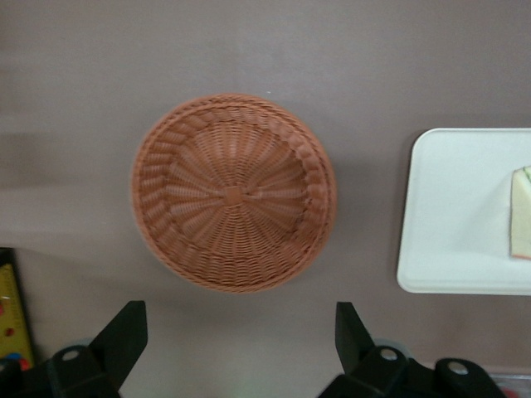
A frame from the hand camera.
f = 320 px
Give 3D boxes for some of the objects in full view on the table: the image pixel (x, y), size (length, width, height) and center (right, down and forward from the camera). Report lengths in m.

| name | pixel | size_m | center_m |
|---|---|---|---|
| round wicker basket | [231, 192] | [0.281, 0.279, 0.060] | [-0.045, -0.004, 0.478] |

